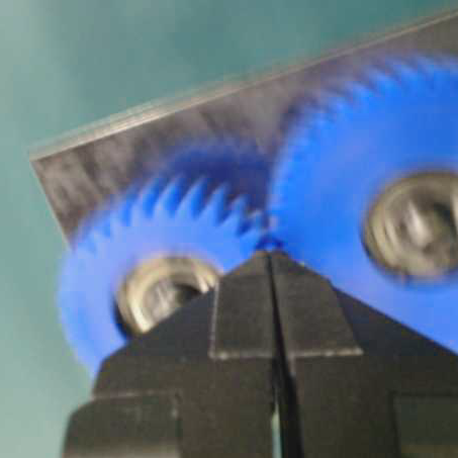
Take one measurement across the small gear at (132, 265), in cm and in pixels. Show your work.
Real size ≈ 5.6 cm
Endpoints: (62, 317), (227, 196)
Size in pixels = sqrt((227 - 62)^2 + (317 - 196)^2) = 205 px
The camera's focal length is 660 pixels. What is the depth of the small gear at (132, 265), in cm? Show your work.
Depth = focal length * real size / size in pixels = 660 * 5.6 / 205 = 18.0 cm
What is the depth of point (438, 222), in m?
0.168
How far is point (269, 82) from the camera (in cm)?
19.8
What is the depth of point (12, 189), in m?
0.234
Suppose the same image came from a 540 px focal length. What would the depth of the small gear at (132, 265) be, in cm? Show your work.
Depth = focal length * real size / size in pixels = 540 * 5.6 / 205 = 14.8 cm
